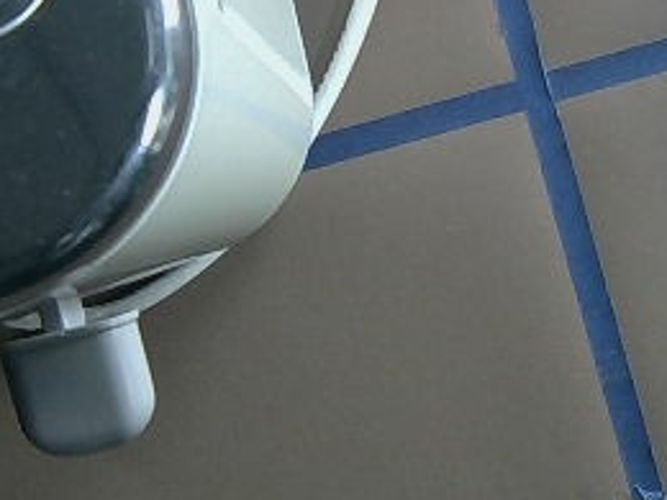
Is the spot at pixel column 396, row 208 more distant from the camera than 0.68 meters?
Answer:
nope
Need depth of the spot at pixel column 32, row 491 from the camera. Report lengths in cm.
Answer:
~38.7 centimeters
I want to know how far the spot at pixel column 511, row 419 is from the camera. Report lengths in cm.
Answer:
~36.9 centimeters
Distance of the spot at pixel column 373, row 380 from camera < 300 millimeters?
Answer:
nope
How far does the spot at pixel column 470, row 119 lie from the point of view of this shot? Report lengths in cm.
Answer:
~36.5 centimeters
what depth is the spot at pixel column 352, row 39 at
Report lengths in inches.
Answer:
~14.2 inches
